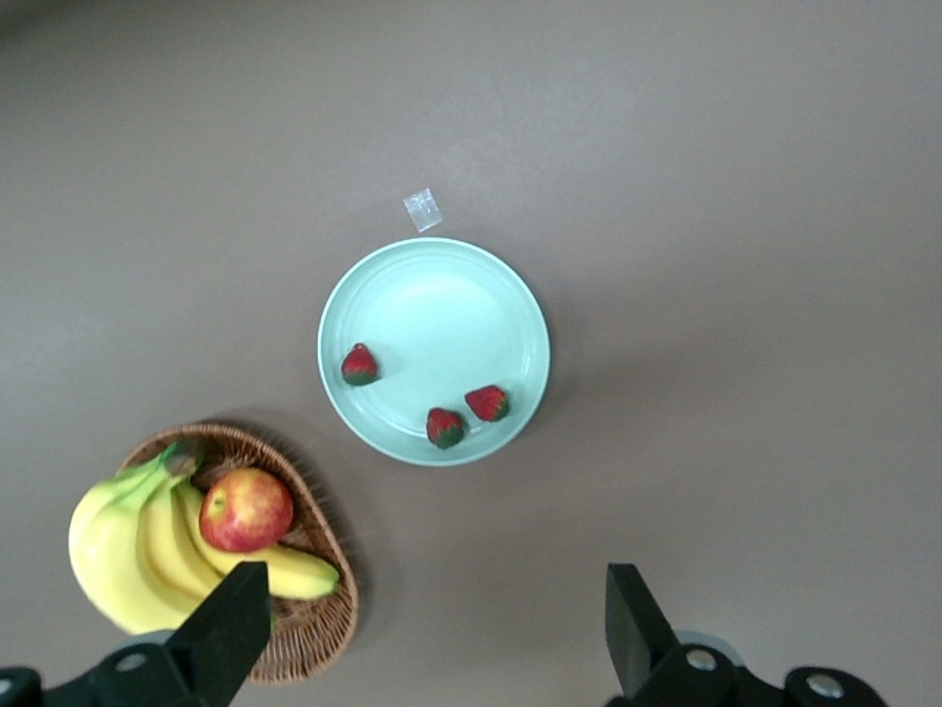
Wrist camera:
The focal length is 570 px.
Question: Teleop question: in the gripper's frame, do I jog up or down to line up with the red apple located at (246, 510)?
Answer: Down.

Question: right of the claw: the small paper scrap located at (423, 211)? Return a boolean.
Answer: False

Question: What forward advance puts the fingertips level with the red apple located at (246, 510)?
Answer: 12.1 inches.

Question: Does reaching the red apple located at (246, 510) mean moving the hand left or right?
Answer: Left.

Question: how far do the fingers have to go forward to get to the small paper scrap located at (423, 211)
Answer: 13.0 inches.

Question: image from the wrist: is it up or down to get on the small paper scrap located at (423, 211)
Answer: Up.

